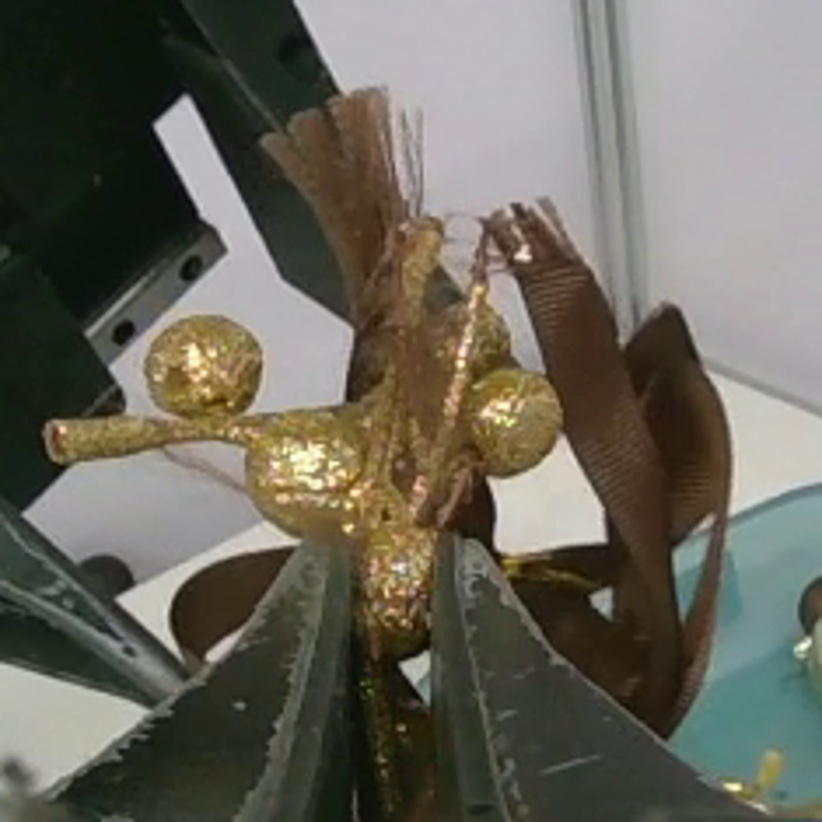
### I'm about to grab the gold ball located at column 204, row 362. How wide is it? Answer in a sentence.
To fit around the gold ball located at column 204, row 362, the fingers should spread 14 mm.

